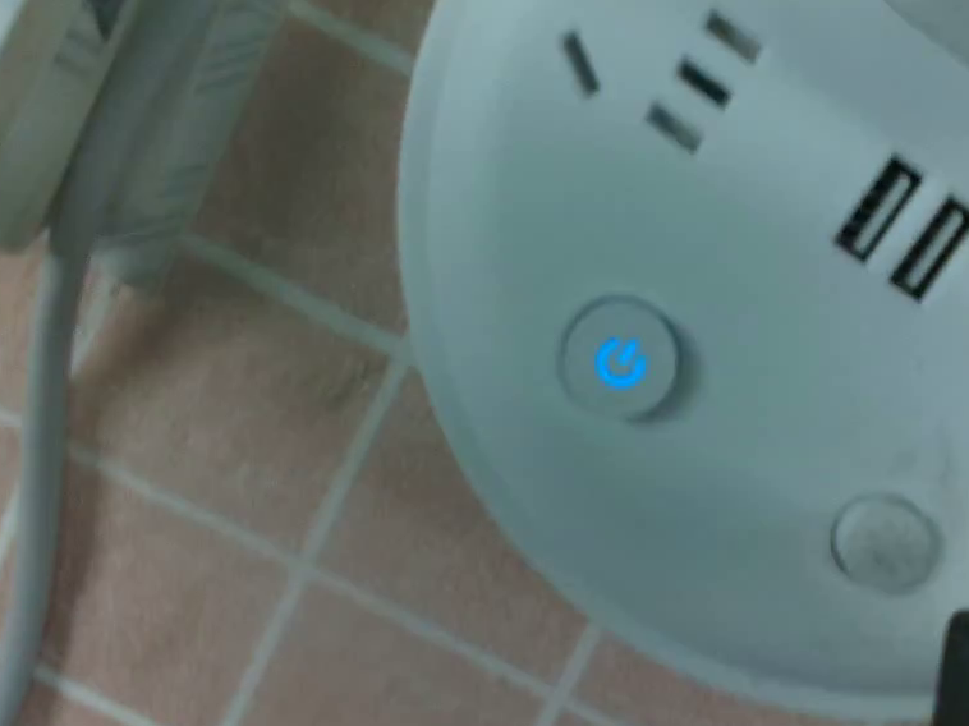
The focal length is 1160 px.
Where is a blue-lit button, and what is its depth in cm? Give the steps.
Pixel: (621, 339)
Edge pixels: (611, 416), (628, 298)
Apparent size = sqrt((628 - 611)**2 + (416 - 298)**2) = 119 px
True size ~ 1.5 cm
Distance = focal length * true size / apparent size = 1160 * 1.5 / 119 = 14.6 cm
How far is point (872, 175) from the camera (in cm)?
14.6
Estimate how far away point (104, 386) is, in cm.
18.8
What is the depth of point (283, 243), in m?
0.183
